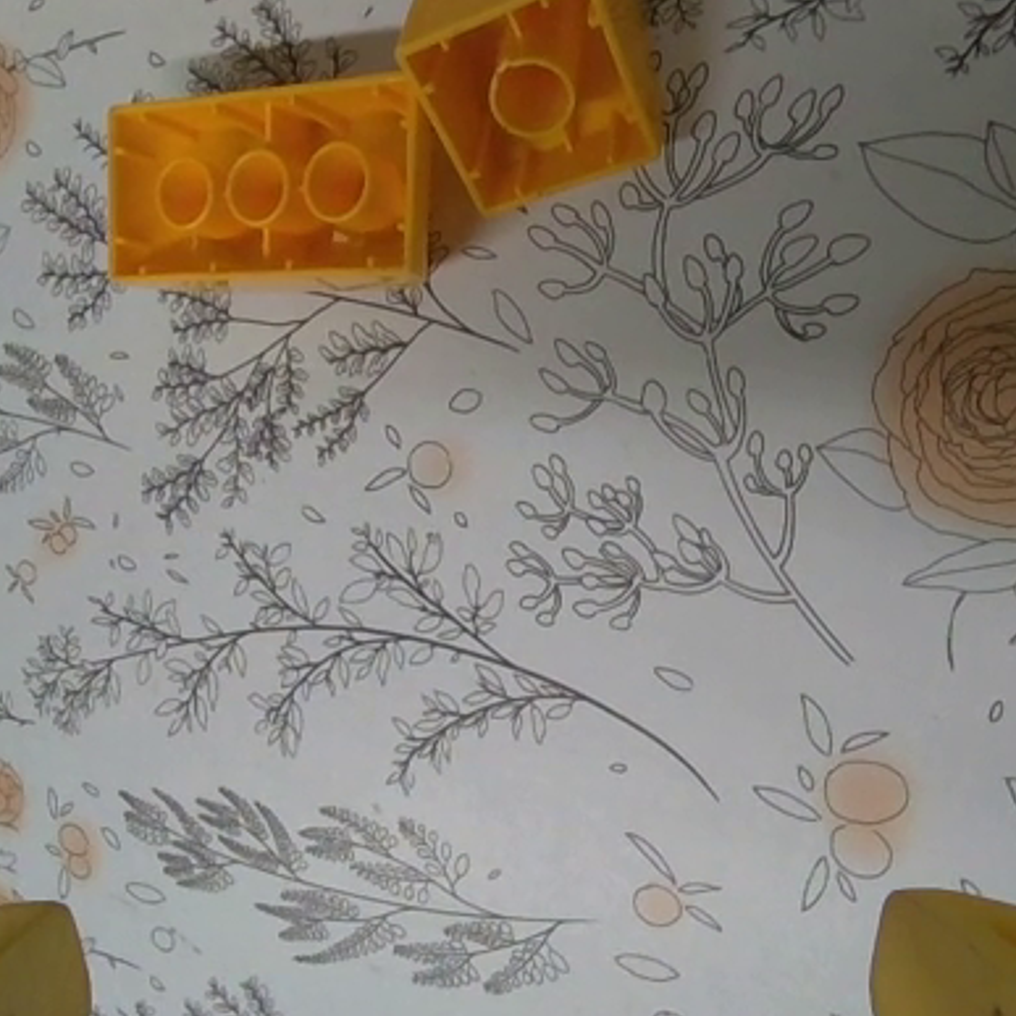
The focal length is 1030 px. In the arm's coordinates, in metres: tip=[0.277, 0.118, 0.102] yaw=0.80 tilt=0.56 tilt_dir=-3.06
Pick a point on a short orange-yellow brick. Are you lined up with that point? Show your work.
Short orange-yellow brick: at (526, 59)
Going straight down, the gripper lands at: (700, 718)
Error right in the image ≈ -0.021 m
Error up in the image ≈ 0.105 m
Image right, in the arm's axes = (cos(yaw), sin(yaw)) = (cos(0.80), sin(0.80)) = (0.697, 0.717)
Image up, in the arm's axes = (-sin(yaw), cos(yaw)) = (-0.717, 0.697)
Move = error right * image right + error up * image up = -0.021 * (0.697, 0.717) + 0.105 * (-0.717, 0.697) = (-0.090, 0.058) m
Target = tip + move = (0.277, 0.118) + (-0.090, 0.058) = (0.187, 0.176) m
Distance to move = sqrt((-0.090)^2 + 0.058^2) = 0.107 m
Lined up (within 0.02 m)? 0.107 >= 0.02, so no
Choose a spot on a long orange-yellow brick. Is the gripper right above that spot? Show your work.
Long orange-yellow brick: at (263, 179)
Going straight down, the gripper lands at: (700, 718)
Error right in the image ≈ -0.072 m
Error up in the image ≈ 0.094 m
Image right, in the arm's axes = (cos(yaw), sin(yaw)) = (cos(0.80), sin(0.80)) = (0.697, 0.717)
Image up, in the arm's axes = (-sin(yaw), cos(yaw)) = (-0.717, 0.697)
Move = error right * image right + error up * image up = -0.072 * (0.697, 0.717) + 0.094 * (-0.717, 0.697) = (-0.118, 0.014) m
Target = tip + move = (0.277, 0.118) + (-0.118, 0.014) = (0.159, 0.132) m
Distance to move = sqrt((-0.118)^2 + 0.014^2) = 0.119 m
Lined up (within 0.02 m)? 0.119 >= 0.02, so no
